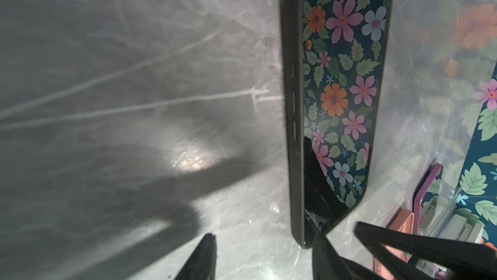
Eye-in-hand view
how much the gripper must go left-right, up-down and front-back for touching the dark phone case at pixel (x=293, y=109)?
Right 0.02m / up 0.04m / forward 0.05m.

